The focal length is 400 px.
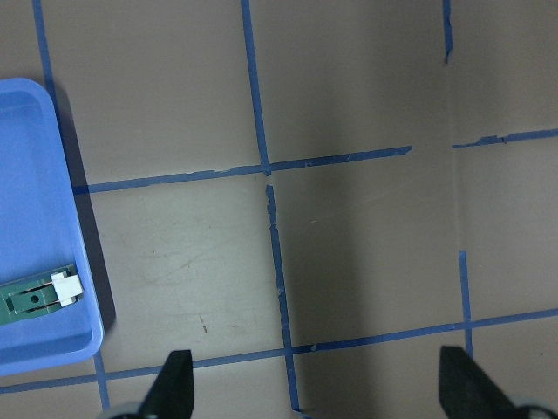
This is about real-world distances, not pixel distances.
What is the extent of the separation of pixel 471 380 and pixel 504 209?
1.533 ft

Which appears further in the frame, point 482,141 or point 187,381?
point 482,141

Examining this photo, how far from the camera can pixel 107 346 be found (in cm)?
51.0

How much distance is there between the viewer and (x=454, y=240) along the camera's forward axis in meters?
0.52

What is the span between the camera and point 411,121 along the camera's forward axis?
50.3cm

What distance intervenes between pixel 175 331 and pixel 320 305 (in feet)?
0.62

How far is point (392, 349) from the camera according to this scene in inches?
21.04

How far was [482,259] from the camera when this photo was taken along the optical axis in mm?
529

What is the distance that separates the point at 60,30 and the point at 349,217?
408mm

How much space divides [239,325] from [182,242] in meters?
0.13

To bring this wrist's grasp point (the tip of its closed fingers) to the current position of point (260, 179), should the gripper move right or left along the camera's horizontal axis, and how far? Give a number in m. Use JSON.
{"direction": "left", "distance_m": 0.040}

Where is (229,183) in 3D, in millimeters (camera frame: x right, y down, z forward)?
(-65, -31, 497)

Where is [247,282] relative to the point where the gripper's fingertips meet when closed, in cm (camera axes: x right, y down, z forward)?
(-5.7, 3.5, 35.1)

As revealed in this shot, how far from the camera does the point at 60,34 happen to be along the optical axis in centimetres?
46.6

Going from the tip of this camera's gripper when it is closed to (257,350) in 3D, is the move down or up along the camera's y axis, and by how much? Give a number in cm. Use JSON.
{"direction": "down", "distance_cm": 12.5}

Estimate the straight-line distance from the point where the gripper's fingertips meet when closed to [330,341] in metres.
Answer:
0.39

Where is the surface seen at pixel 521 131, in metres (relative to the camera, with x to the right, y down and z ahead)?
(0.305, -0.099, 0.513)

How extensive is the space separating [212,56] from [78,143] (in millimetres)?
190

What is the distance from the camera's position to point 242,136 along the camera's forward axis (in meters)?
0.49

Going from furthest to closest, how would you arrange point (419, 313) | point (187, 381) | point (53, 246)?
1. point (419, 313)
2. point (53, 246)
3. point (187, 381)

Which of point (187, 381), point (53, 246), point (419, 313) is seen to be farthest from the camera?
point (419, 313)

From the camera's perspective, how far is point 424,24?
491 mm

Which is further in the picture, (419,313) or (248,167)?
(419,313)

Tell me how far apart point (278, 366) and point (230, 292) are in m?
0.12

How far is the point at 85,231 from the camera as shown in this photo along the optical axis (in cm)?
49.2

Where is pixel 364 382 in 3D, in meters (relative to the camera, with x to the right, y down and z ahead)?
(0.109, 0.232, 0.537)
